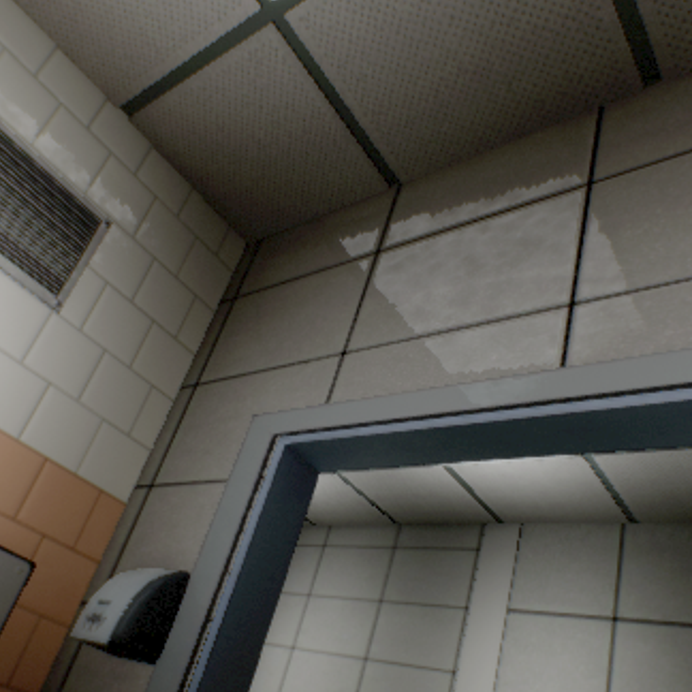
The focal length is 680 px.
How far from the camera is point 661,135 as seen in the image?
215 centimetres

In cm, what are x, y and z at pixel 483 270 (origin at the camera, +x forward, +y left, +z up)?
(225, -44, 23)

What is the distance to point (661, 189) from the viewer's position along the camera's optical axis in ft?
6.59

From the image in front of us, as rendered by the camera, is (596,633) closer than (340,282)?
No

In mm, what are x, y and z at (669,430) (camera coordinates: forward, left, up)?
(1653, -781, -212)

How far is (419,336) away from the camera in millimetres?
2233

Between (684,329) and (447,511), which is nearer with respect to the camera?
(684,329)

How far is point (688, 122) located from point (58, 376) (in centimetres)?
226

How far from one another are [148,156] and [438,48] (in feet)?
4.47

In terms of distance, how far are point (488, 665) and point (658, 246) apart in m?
3.75

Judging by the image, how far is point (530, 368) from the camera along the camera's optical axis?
187cm

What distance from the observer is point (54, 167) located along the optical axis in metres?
2.72

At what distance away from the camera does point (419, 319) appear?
2.29 m

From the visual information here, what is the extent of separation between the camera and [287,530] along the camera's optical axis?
2.24 meters

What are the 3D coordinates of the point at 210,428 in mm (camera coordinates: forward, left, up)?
(2639, 531, -332)

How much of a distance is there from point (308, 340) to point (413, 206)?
672 millimetres

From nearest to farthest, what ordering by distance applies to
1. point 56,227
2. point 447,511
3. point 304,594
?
point 56,227 → point 447,511 → point 304,594

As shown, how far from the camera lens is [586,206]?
215 cm

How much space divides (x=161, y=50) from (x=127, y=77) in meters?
0.23

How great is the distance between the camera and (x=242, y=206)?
10.7 feet

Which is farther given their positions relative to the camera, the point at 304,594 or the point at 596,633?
the point at 304,594

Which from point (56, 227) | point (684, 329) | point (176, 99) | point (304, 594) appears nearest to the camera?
point (684, 329)

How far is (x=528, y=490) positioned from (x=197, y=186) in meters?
3.02
